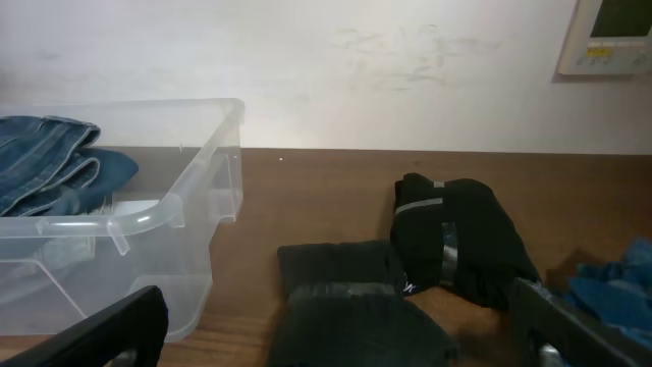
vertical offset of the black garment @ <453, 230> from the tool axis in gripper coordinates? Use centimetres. The gripper should go 10.3 cm down.
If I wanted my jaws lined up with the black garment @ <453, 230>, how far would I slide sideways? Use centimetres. 12.4 cm to the right or so.
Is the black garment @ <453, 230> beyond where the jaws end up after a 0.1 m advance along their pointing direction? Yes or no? yes
